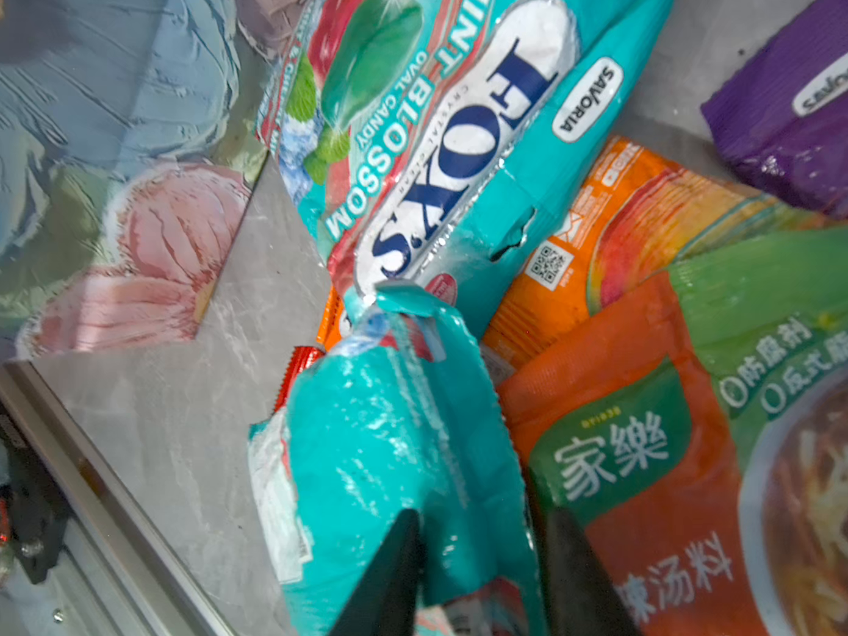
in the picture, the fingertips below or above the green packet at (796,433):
Below.
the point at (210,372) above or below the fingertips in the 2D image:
Above.
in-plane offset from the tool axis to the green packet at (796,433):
Right 7 cm and up 2 cm.
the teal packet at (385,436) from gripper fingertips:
3 cm.
